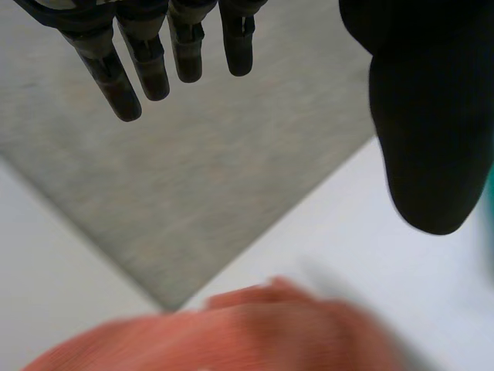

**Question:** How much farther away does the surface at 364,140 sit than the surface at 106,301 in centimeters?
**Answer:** 7.9 cm

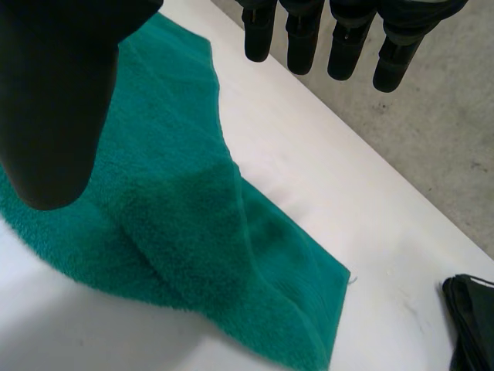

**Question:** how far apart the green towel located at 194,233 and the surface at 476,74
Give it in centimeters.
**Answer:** 59.2 cm

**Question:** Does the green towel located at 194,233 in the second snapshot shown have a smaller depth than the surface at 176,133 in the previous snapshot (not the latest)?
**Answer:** yes

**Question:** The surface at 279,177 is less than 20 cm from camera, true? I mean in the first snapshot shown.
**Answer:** no

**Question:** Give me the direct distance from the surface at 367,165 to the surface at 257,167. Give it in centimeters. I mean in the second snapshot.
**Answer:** 30.3 cm

